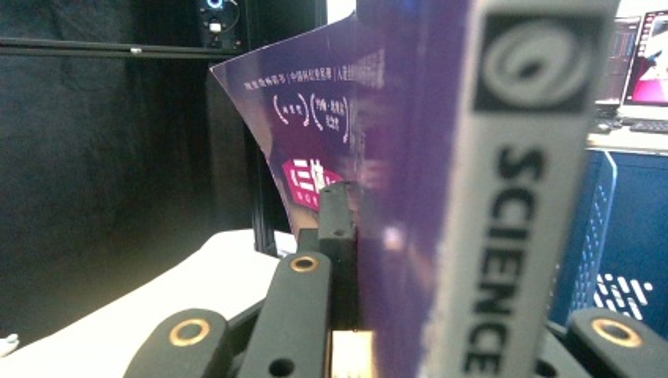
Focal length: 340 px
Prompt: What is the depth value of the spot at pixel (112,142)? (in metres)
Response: 1.188

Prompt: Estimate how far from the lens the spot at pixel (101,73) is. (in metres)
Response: 1.134

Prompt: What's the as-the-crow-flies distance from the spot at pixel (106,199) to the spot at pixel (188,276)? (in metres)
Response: 0.773

